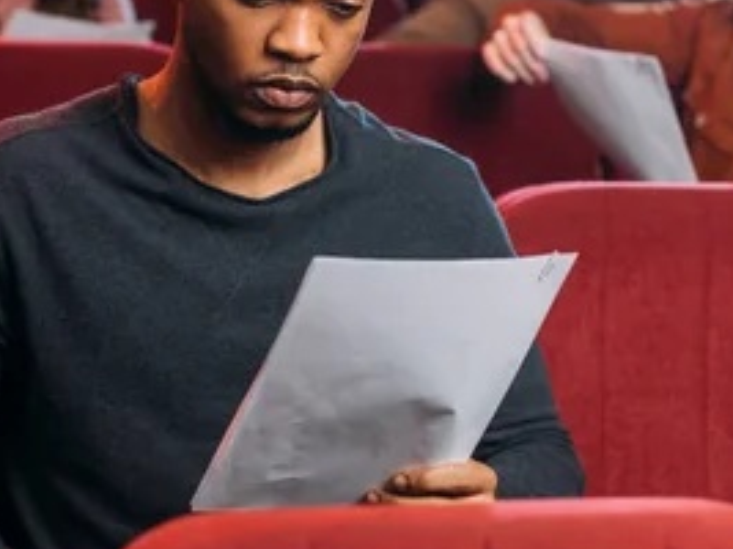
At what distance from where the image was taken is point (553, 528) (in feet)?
5.00

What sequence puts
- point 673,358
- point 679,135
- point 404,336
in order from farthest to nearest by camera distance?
point 679,135 > point 673,358 > point 404,336

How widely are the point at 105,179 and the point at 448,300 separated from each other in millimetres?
316

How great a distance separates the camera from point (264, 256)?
196cm

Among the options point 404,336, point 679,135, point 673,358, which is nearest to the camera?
point 404,336

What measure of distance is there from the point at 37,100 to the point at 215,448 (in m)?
1.40

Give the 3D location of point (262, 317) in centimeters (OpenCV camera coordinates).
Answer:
(-8, 3, 196)

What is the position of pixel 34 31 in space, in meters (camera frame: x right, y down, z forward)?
(-0.47, -0.34, 3.74)

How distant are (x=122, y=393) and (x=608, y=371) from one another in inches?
25.6

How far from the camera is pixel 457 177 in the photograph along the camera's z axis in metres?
2.05

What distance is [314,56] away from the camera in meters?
1.85

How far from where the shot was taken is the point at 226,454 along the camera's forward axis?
1822mm

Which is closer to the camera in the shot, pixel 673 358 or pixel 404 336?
pixel 404 336

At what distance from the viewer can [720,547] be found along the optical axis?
5.07 feet

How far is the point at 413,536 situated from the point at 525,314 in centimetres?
38

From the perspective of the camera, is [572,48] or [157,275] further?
[572,48]

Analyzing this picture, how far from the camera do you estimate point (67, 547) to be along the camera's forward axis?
2.00m

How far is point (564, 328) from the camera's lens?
245 cm

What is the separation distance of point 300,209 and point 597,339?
554 mm

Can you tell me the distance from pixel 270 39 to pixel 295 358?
231 mm

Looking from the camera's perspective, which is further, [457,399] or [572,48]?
[572,48]

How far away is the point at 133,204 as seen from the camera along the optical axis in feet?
6.44

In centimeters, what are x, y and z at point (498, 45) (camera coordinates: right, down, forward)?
(16, -28, 325)
